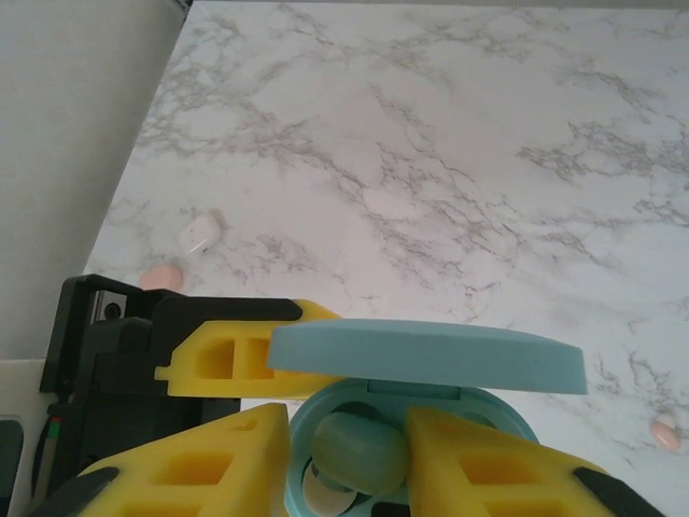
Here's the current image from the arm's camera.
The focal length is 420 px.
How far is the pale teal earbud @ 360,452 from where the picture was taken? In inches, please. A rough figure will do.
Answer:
3 inches
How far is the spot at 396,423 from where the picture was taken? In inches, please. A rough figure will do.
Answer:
4 inches
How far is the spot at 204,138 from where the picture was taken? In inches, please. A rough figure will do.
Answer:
24 inches
